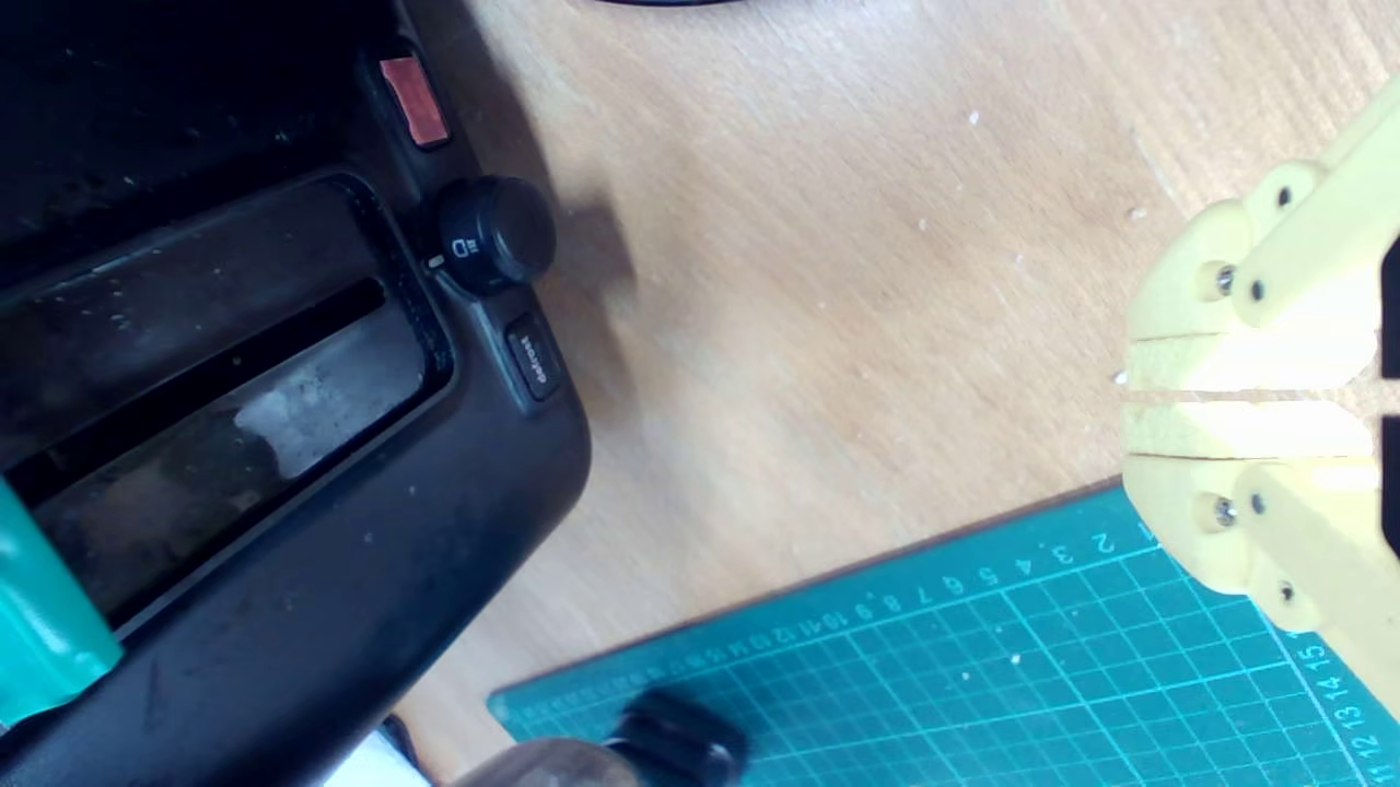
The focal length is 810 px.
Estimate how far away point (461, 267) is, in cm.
23.2
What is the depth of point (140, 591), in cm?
15.9
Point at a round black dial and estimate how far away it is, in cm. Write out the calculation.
Pixel: (494, 233)
Edge pixels: (480, 177), (512, 286)
Size in the image = √((512 − 480)² + (286 − 177)²) = 114 px
Actual size ≈ 3.2 cm
Distance = focal length × actual size / size in the image = 810 × 3.2 / 114 = 22.7 cm
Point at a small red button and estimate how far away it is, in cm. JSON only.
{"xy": [415, 101], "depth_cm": 22.9}
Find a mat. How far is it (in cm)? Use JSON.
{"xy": [984, 679], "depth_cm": 31.0}
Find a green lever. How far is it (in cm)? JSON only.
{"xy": [44, 624], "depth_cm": 11.7}
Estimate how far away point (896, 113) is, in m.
0.223
